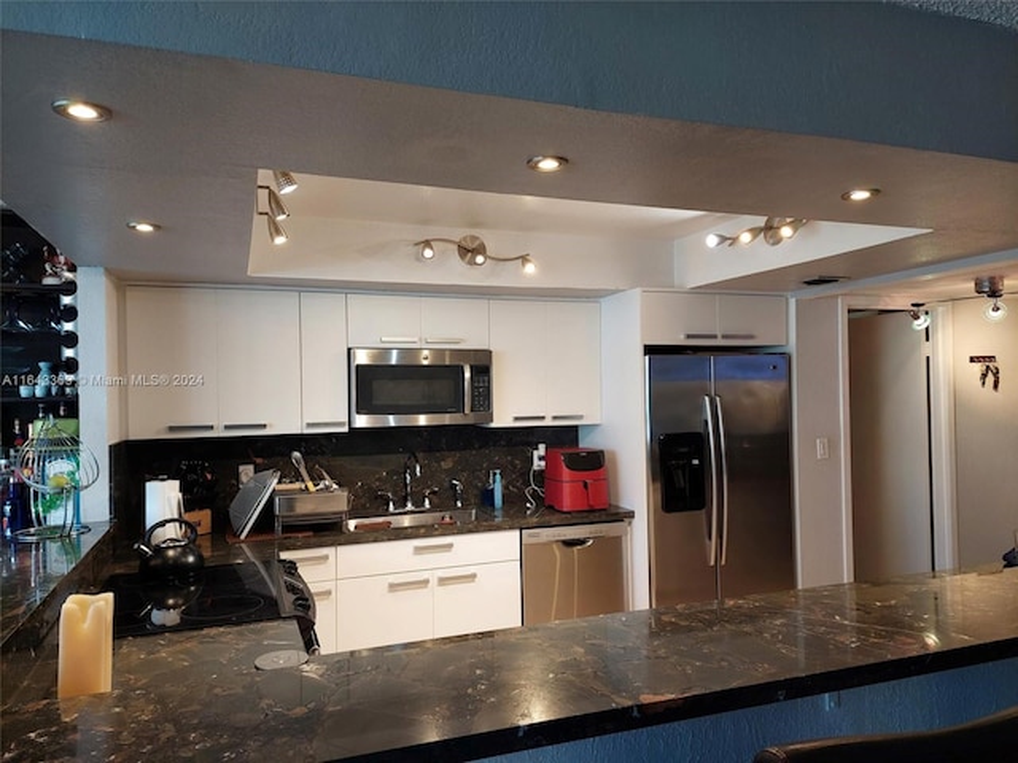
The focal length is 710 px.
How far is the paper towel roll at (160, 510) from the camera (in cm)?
304.5
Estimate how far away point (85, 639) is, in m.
1.375
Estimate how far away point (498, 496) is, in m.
4.145
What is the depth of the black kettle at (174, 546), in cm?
262.7
